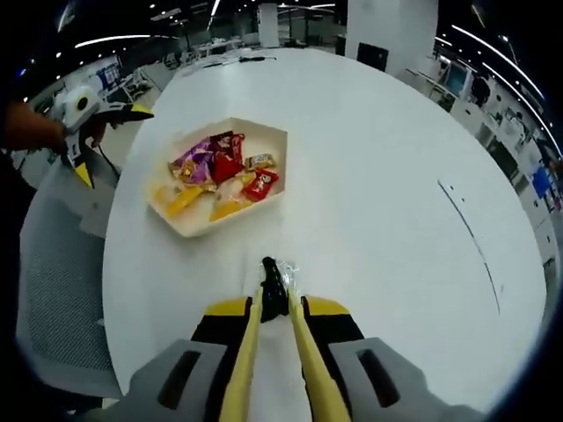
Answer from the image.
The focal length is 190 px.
1. How far does point [228, 151] lie from the point of view of this shot?
Approximately 9.3 inches
2. Determine the distance from point [313, 251] to point [225, 111].
Approximately 14.7 inches
3. Point [262, 332] is how far from the camera?
Approximately 5.8 inches
